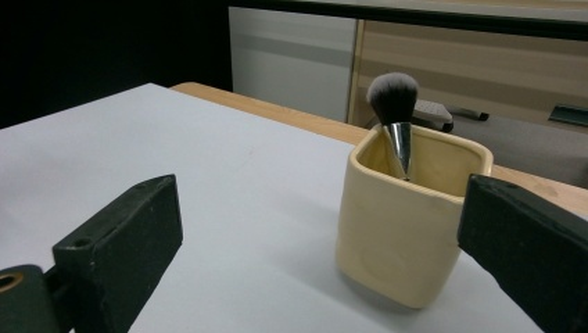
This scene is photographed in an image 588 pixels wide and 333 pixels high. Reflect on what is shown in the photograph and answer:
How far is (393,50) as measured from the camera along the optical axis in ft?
4.372

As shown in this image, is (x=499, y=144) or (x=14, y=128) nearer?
(x=14, y=128)

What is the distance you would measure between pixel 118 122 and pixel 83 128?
1.91 inches

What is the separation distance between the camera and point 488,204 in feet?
0.233

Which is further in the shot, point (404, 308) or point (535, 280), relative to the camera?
point (404, 308)

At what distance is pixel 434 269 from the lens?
0.188 metres

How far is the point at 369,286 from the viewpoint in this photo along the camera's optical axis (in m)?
0.227

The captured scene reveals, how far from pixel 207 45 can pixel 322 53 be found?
57.1 centimetres

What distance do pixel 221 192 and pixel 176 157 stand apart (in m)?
0.102

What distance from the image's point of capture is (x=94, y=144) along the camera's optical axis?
419mm

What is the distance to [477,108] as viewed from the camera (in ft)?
4.161

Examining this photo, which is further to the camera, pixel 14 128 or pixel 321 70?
pixel 321 70

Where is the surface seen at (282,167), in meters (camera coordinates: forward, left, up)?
(0.379, 0.014, -0.001)

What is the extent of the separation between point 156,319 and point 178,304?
0.056 ft

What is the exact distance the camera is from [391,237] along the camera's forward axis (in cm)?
18.9

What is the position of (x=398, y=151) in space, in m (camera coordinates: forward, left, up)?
(0.219, -0.077, 0.011)

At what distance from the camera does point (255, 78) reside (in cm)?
182.5
